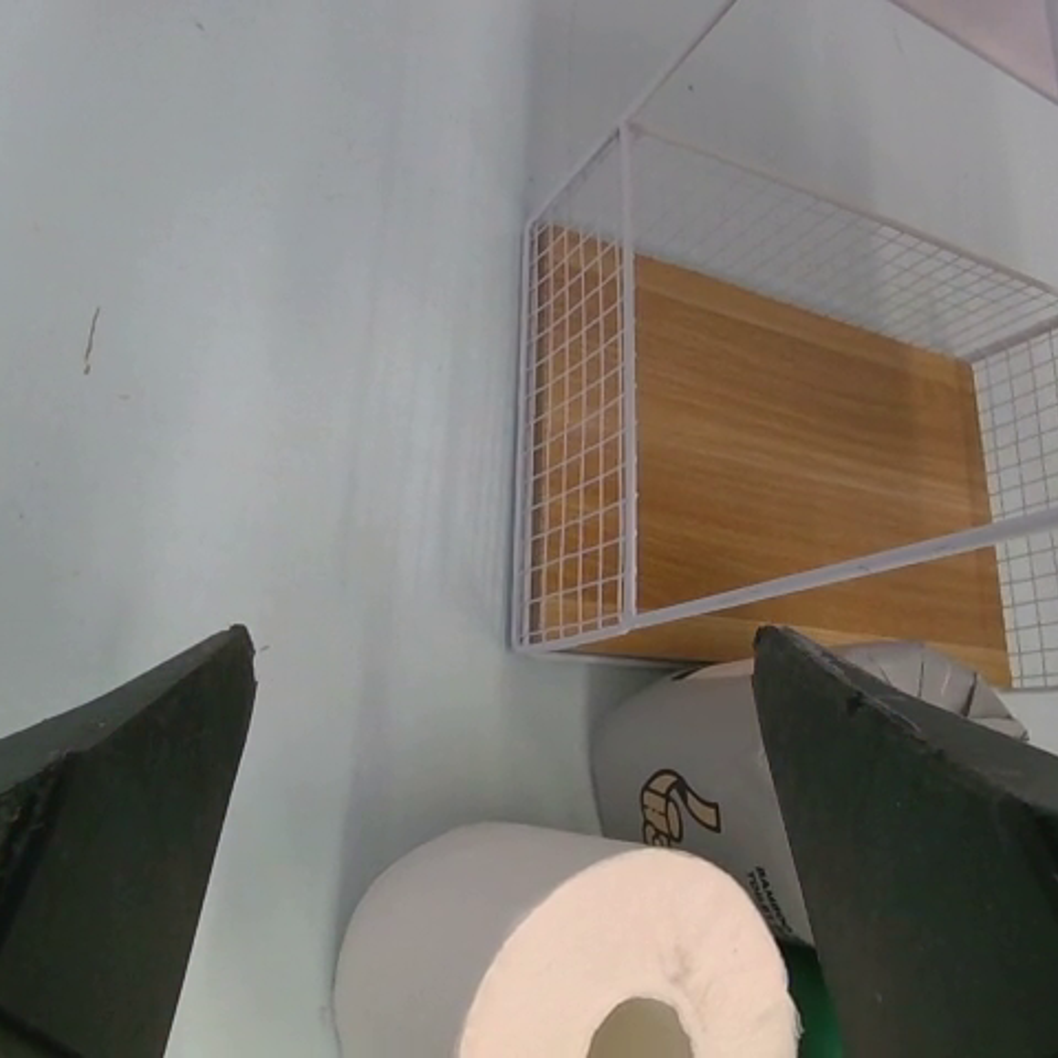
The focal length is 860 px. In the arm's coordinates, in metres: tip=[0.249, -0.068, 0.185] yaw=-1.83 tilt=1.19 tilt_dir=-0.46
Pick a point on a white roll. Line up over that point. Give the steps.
White roll: at (510, 942)
Where the gripper would land: (284, 703)
Offset right in the picture: about 0.039 m
Offset up in the picture: about -0.066 m
Picture right, in the arm's axes = (cos(yaw), sin(yaw)) = (cos(-1.83), sin(-1.83)) = (-0.256, -0.967)
Picture up, in the arm's axes = (-sin(yaw), cos(yaw)) = (0.967, -0.256)
Move = offset right * picture right + offset up * picture up = 0.039 * (-0.256, -0.967) + (-0.066) * (0.967, -0.256) = (-0.074, -0.021) m
Goal = tip + move = (0.249, -0.068) + (-0.074, -0.021) = (0.175, -0.089) m
Distance to move = sqrt((-0.074)^2 + (-0.021)^2) = 0.077 m
Already lined up (within 0.02 m)? 0.077 >= 0.02, so no
